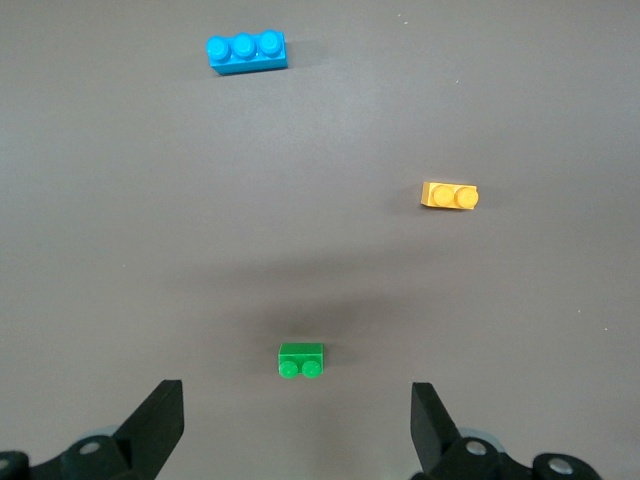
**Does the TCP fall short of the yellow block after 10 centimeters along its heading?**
Yes.

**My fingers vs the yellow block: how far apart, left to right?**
16.3 centimeters to the right.

